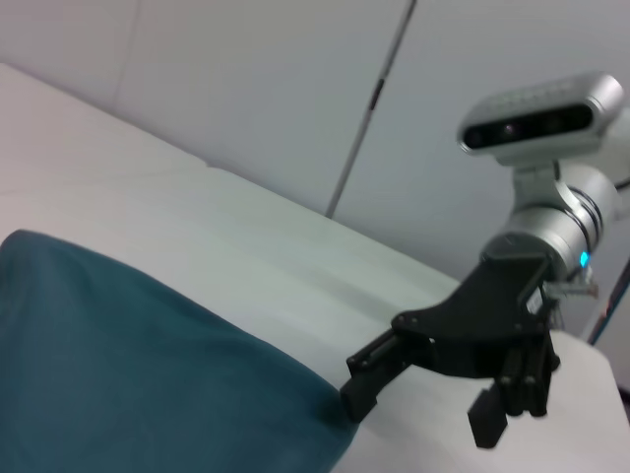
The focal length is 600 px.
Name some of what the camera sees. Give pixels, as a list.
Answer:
- shirt [149, 374]

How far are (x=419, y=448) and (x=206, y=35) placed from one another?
0.66m

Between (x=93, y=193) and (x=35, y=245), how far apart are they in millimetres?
265

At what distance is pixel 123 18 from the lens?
2.895ft

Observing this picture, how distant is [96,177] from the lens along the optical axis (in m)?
0.64

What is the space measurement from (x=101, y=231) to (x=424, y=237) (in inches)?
17.40

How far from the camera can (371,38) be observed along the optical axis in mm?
778

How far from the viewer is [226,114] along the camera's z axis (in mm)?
864

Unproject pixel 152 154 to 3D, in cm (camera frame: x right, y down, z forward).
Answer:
(-20.9, -11.5, 80.7)

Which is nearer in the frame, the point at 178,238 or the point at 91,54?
the point at 178,238

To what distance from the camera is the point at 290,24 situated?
806 mm

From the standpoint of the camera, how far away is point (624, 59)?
69.7cm

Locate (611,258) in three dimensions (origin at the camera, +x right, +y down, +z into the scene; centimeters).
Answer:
(37.6, 2.3, 75.2)

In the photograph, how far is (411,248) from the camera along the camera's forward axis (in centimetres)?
82.0

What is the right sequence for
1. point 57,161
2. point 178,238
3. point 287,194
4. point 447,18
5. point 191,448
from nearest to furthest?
point 191,448 → point 178,238 → point 57,161 → point 447,18 → point 287,194

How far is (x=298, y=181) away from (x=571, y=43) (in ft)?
1.25

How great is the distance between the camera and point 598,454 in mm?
478

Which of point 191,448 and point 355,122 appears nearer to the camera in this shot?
point 191,448
